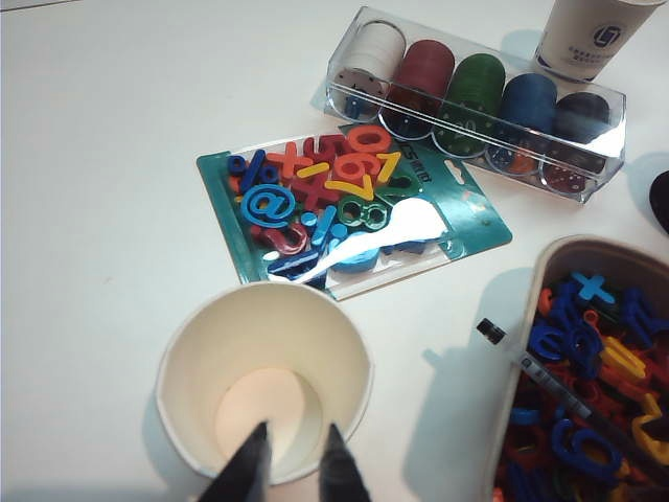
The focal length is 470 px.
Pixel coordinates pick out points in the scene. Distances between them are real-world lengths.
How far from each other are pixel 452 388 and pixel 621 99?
0.806 ft

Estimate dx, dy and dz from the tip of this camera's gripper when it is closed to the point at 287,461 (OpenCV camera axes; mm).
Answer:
(-17, 61, 131)

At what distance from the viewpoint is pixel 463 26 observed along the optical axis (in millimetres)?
436

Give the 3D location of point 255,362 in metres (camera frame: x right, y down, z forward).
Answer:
(-0.044, 0.055, 0.237)

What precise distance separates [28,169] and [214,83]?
0.457 feet

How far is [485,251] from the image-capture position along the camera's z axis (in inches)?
12.27

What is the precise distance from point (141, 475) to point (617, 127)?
0.355 metres

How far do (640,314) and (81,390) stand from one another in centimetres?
29.7

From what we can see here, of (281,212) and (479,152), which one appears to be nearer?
(281,212)

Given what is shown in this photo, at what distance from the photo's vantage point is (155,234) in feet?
0.941

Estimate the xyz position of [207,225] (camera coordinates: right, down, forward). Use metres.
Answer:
(-0.084, -0.017, 0.295)

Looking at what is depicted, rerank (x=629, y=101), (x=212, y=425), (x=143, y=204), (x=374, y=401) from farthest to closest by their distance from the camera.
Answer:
(x=629, y=101)
(x=143, y=204)
(x=374, y=401)
(x=212, y=425)

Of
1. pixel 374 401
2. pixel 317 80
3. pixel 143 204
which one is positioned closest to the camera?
pixel 374 401

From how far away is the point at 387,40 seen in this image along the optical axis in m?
0.347

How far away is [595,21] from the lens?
347 millimetres

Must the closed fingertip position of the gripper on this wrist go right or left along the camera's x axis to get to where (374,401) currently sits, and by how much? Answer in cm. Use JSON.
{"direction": "right", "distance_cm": 2.6}

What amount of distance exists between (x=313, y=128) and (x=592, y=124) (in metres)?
0.193

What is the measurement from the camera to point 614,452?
0.219 m

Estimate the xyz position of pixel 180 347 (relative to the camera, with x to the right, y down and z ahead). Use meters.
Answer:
(-0.059, 0.034, 0.172)

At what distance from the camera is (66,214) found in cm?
28.6

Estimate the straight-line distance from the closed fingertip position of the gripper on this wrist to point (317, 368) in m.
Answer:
0.128

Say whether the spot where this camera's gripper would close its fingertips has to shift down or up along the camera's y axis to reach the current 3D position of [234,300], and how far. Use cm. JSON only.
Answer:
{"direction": "up", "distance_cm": 1.9}

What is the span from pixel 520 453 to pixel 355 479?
17.8 cm

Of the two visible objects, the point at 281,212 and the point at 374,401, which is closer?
the point at 374,401

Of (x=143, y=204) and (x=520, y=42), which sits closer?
(x=143, y=204)

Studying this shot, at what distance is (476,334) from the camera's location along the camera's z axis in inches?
11.05

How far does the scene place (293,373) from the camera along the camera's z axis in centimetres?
24.8
